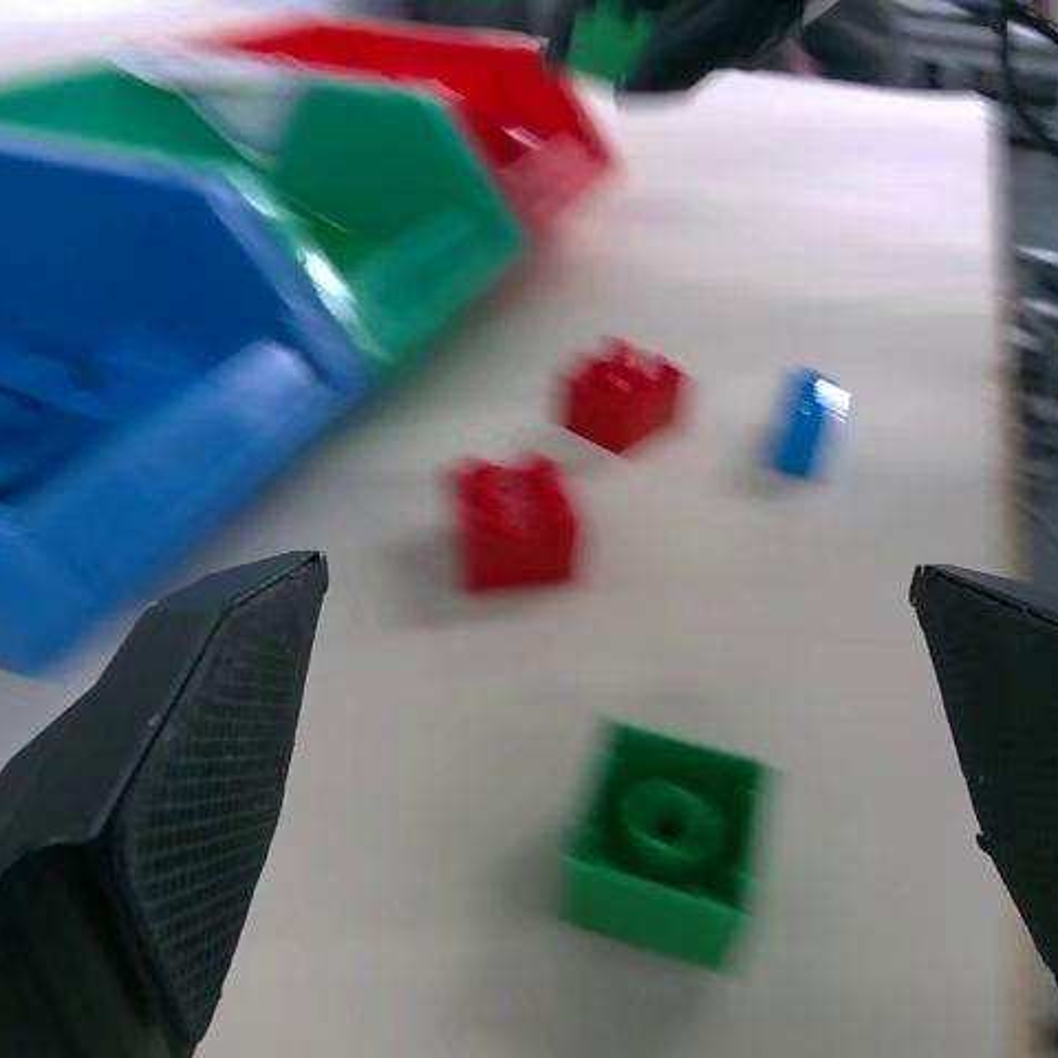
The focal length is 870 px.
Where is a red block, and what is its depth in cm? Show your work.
Location: (516, 516)
Endpoints: (513, 466), (520, 588)
Size in pixels = √((520 − 513)² + (588 − 466)²) = 122 px
True size ≈ 3.2 cm
Distance = focal length × true size / size in pixels = 870 × 3.2 / 122 = 22.8 cm
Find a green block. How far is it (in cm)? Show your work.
Location: (657, 865)
Endpoints: (639, 945), (696, 746)
Size in pixels = √((696 − 639)² + (945 − 746)²) = 207 px
True size ≈ 3.5 cm
Distance = focal length × true size / size in pixels = 870 × 3.5 / 207 = 14.7 cm
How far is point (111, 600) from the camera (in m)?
0.172
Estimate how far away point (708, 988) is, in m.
0.143
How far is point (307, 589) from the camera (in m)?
0.095
